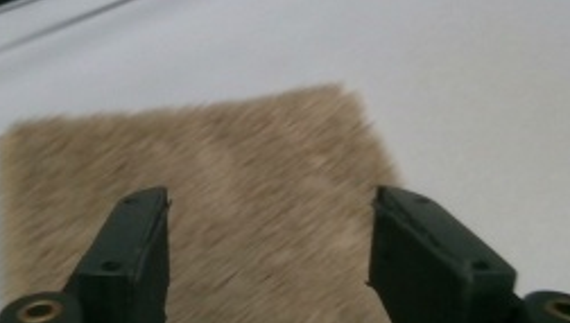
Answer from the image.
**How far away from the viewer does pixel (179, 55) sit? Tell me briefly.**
Around 208 mm.

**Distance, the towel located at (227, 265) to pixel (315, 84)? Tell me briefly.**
approx 101 mm

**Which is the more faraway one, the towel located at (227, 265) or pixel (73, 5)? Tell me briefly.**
pixel (73, 5)

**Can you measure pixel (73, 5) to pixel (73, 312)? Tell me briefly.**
About 183 mm, straight-line.

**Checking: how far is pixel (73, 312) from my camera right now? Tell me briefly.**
64 mm or so.

